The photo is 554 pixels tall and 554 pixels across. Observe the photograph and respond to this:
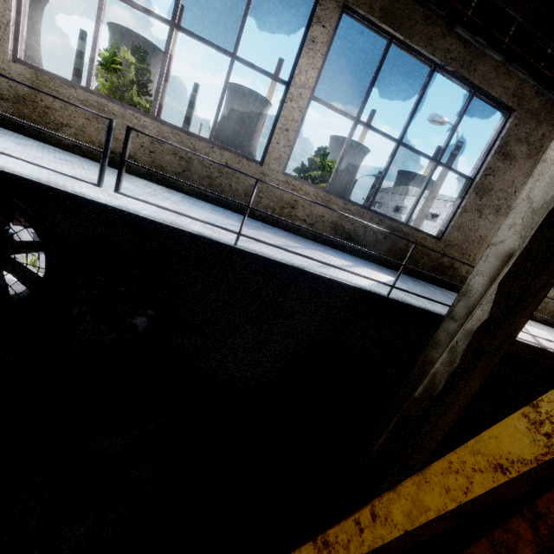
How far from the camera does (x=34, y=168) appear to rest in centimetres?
259

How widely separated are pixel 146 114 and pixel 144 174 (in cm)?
89

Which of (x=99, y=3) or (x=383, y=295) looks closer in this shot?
(x=383, y=295)

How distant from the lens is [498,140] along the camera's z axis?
17.6 ft

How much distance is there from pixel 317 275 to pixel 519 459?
2043mm

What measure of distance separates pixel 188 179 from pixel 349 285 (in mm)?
3322

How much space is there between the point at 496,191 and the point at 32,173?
293 inches

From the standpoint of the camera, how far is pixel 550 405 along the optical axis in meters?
1.88

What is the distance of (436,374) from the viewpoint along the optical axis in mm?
3141

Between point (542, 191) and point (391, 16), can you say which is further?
point (391, 16)

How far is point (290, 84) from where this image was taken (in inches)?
177

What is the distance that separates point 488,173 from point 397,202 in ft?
126

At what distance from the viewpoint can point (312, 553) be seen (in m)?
2.91

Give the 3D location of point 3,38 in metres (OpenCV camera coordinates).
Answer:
(-3.69, -3.21, 3.73)

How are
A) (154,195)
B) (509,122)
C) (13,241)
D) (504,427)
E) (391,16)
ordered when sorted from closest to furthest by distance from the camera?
(504,427)
(154,195)
(391,16)
(13,241)
(509,122)

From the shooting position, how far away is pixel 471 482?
2.05 meters

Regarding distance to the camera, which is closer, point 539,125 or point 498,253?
point 498,253

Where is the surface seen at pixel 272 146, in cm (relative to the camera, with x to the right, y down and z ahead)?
(-8, -222, 472)

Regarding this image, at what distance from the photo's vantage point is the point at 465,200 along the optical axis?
18.6 feet

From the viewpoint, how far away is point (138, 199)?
7.97 ft

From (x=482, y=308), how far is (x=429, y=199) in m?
8.97

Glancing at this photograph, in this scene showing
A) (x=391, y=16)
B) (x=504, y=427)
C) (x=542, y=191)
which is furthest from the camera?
(x=391, y=16)

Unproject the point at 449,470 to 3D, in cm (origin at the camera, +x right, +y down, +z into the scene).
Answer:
(137, 154, 220)
